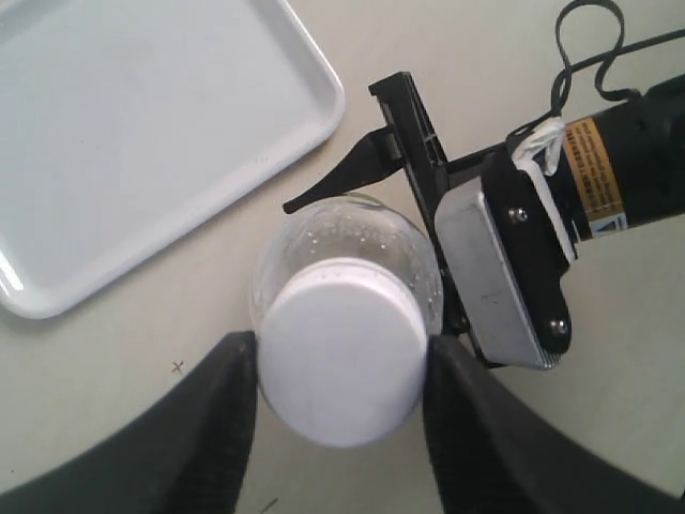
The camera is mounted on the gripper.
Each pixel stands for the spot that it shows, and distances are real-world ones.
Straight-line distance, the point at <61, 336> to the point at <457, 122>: 291 millimetres.
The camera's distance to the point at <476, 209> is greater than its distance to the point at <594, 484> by 116 millimetres.
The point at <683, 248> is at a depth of 347 millimetres.
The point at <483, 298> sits 192 millimetres from the camera.
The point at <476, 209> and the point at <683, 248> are 242 millimetres apart.
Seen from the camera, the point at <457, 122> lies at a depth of 350 millimetres.
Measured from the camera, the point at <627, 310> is 344 millimetres away.
